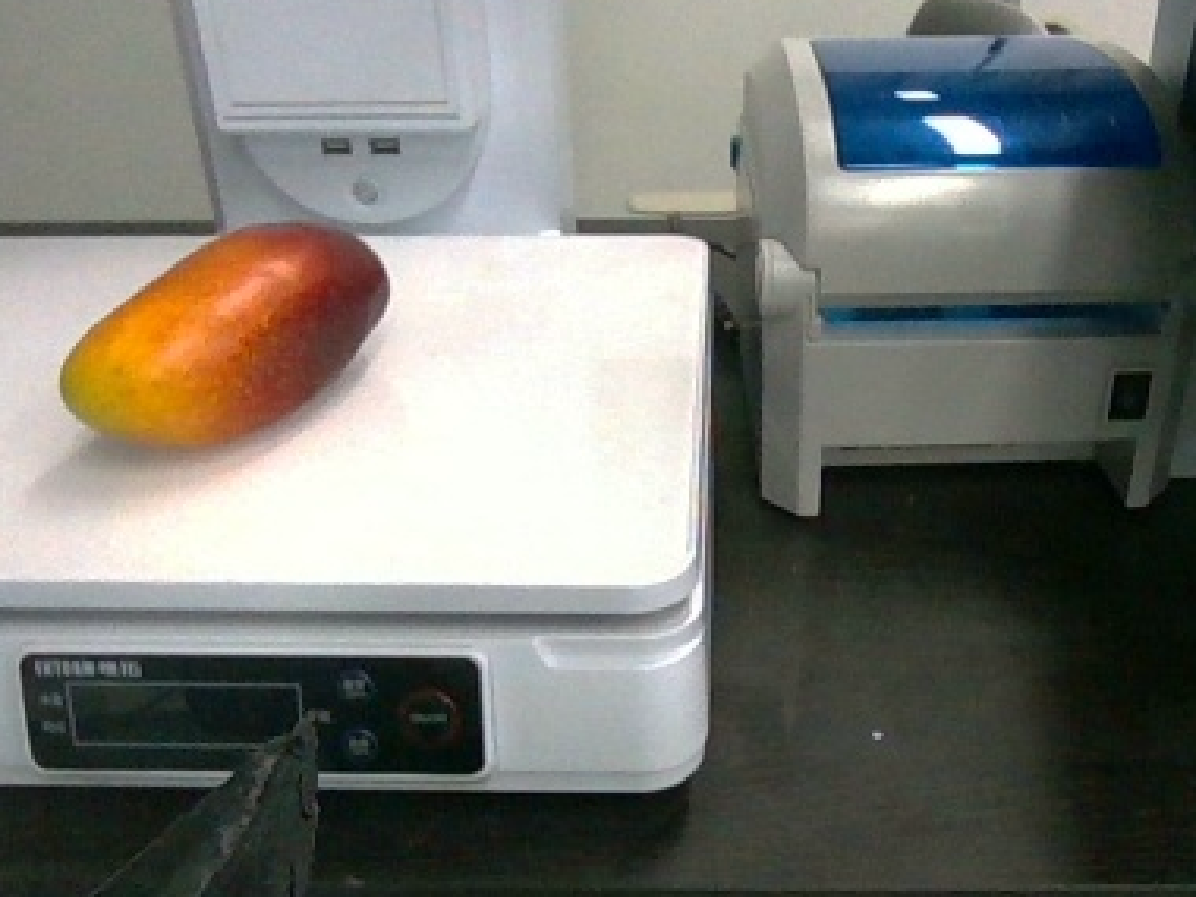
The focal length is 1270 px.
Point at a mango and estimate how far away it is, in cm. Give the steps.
Location: (231, 332)
Edges: (174, 264), (285, 417)
Span in pixels = sqrt((285 - 174)^2 + (417 - 264)^2) = 189 px
True span ≈ 5.9 cm
Distance from the camera = focal length * true span / span in pixels = 1270 * 5.9 / 189 = 39.6 cm
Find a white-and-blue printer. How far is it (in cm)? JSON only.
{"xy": [980, 253], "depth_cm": 48.3}
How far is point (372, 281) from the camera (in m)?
0.45
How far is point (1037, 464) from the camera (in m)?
0.58
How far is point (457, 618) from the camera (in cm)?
35.5
